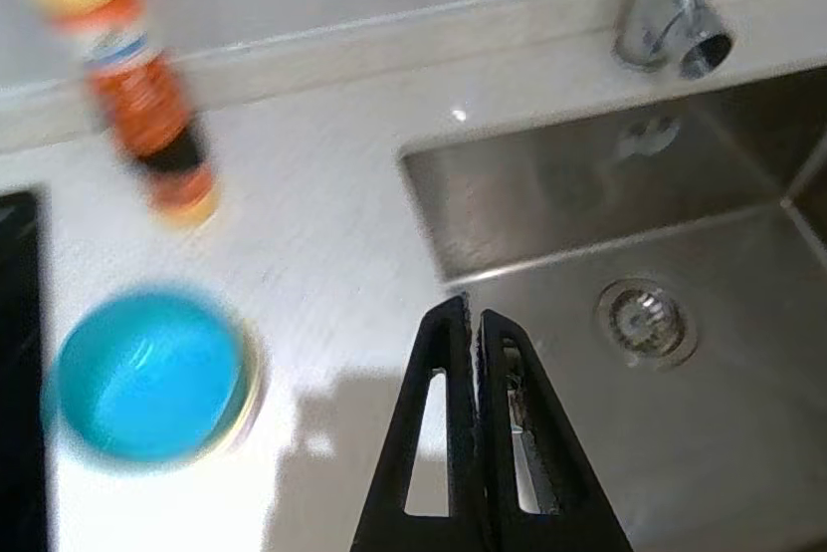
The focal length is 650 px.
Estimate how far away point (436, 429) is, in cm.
43.9
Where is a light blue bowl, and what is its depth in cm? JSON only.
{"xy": [147, 385], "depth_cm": 43.7}
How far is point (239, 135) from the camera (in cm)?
57.7
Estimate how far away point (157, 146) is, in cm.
44.6
